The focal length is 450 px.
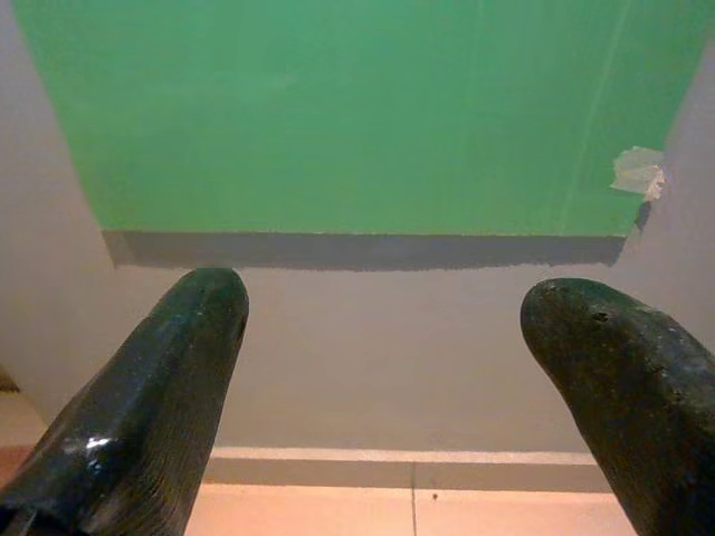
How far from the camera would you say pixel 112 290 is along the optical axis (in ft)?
1.882

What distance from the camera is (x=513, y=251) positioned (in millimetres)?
505

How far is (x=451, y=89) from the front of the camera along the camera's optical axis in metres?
0.401

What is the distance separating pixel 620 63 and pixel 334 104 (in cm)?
24.8

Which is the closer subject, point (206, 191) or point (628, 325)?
point (628, 325)

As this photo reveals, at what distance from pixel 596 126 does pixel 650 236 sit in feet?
0.502

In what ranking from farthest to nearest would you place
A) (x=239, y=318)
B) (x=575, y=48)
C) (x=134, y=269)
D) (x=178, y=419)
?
(x=134, y=269)
(x=575, y=48)
(x=239, y=318)
(x=178, y=419)

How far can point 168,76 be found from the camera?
1.342 ft

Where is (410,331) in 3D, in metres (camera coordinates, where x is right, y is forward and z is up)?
(0.069, 0.588, -0.090)

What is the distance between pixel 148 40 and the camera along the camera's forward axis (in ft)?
1.289

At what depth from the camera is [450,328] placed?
22.81 inches

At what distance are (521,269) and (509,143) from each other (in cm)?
15.8

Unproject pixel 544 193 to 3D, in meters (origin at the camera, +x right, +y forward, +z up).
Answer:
(0.188, 0.454, 0.068)

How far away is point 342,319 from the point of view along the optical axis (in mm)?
583

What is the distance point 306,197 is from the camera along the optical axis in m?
0.469

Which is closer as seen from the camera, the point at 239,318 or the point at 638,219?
the point at 239,318

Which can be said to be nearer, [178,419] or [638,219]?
[178,419]

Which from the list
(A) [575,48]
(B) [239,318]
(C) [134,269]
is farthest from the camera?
(C) [134,269]

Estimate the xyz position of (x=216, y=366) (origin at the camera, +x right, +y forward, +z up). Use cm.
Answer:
(-2.5, 7.9, -1.8)

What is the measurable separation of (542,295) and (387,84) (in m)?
0.348

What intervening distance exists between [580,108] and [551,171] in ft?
0.203

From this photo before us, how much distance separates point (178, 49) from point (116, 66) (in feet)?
0.202

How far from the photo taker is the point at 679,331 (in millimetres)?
70
